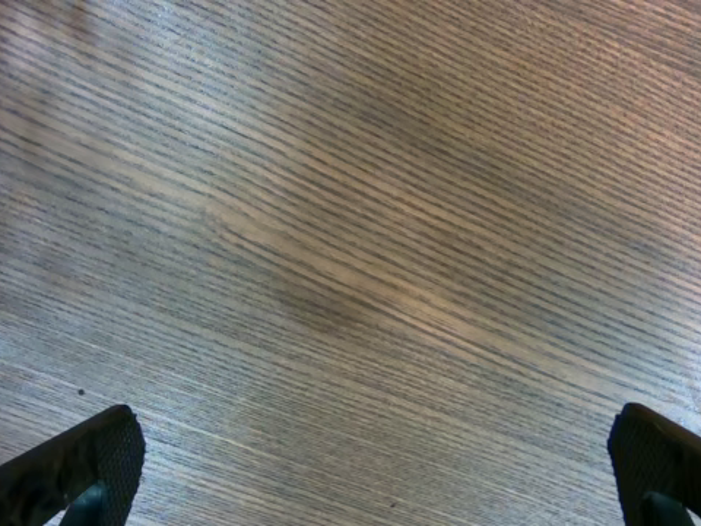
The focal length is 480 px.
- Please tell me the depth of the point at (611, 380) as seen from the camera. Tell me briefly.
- Approximately 0.14 metres.
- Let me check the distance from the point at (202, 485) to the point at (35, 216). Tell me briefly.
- Close to 0.10 metres.
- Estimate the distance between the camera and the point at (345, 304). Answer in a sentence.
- That's 0.14 metres.
